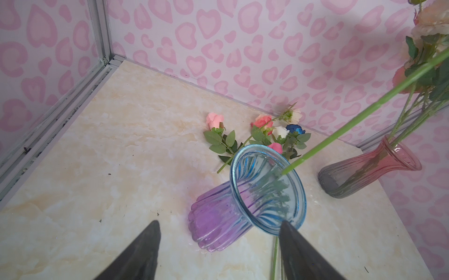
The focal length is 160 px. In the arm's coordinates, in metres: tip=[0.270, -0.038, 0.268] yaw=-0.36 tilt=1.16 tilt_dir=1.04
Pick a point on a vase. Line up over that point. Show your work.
Vase: pixel (261, 198)
Spot straight below the gripper: (165, 258)
Gap right in the picture ≈ 0.094 m
Gap up in the picture ≈ 0.054 m
Picture right, in the arm's axes = (cos(yaw), sin(yaw)) = (cos(-0.36), sin(-0.36)) = (0.936, -0.352)
Picture up, in the arm's axes = (-sin(yaw), cos(yaw)) = (0.352, 0.936)
Move = gap right · picture right + gap up · picture up = 0.094 · (0.936, -0.352) + 0.054 · (0.352, 0.936) = (0.107, 0.017) m
Target = tip + move = (0.270, -0.038) + (0.107, 0.017) = (0.377, -0.021) m
Length of the move = √(0.107² + 0.017²) = 0.108 m
Lined up before the move (within 0.02 m)? 0.108 ≥ 0.02, so no
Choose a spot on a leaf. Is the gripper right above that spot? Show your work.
Leaf: pixel (212, 137)
Spot straight below the gripper: (165, 258)
Gap right in the picture ≈ 0.078 m
Gap up in the picture ≈ 0.268 m
Picture right, in the arm's axes = (cos(yaw), sin(yaw)) = (cos(-0.36), sin(-0.36)) = (0.936, -0.352)
Picture up, in the arm's axes = (-sin(yaw), cos(yaw)) = (0.352, 0.936)
Move = gap right · picture right + gap up · picture up = 0.078 · (0.936, -0.352) + 0.268 · (0.352, 0.936) = (0.167, 0.223) m
Target = tip + move = (0.270, -0.038) + (0.167, 0.223) = (0.437, 0.185) m
Length of the move = √(0.167² + 0.223²) = 0.279 m
Lined up (within 0.02 m)? 0.279 ≥ 0.02, so no
